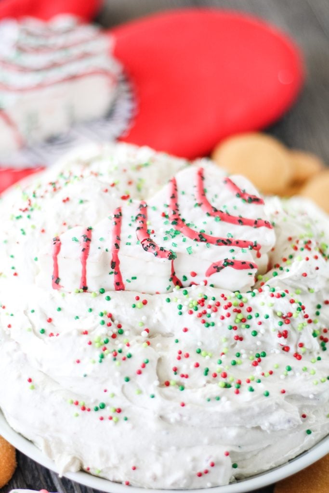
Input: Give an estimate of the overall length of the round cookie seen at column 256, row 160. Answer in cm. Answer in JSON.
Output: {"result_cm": 3.7}
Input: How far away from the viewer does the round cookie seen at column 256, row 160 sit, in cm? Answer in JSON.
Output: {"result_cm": 40.7}
